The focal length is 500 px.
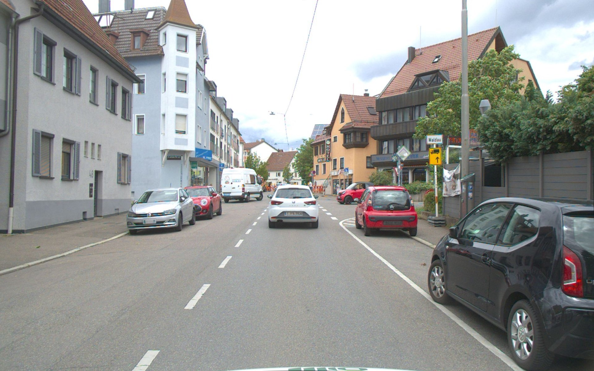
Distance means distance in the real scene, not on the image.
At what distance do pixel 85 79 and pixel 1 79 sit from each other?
189 inches

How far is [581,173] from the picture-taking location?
9.96m

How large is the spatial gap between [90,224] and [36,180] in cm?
338

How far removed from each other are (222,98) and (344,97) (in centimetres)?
2066

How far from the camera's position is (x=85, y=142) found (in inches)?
787

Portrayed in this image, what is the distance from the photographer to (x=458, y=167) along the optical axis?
1686 centimetres

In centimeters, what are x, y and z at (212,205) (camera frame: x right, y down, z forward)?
(-398, 97, 2212)

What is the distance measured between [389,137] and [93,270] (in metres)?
43.1

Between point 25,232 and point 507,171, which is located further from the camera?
point 25,232

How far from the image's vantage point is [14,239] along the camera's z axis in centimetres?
1432

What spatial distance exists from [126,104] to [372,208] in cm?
1585

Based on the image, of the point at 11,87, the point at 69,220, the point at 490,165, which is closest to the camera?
the point at 490,165

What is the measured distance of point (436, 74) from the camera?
46.4 metres

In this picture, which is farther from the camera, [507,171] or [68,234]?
[68,234]

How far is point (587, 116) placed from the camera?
29.8 ft

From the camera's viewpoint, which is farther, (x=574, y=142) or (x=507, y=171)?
(x=507, y=171)

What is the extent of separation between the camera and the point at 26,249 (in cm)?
1235

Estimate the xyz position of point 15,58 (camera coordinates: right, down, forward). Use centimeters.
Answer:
(-898, -372, 1568)

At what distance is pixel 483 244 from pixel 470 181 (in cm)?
968

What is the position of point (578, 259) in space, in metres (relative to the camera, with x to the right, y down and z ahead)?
(2.28, 0.61, 4.10)

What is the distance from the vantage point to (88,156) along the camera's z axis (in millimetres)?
20448

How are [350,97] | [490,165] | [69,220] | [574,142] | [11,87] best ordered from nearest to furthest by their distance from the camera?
[574,142] → [490,165] → [11,87] → [69,220] → [350,97]

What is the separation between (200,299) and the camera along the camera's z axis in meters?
6.70
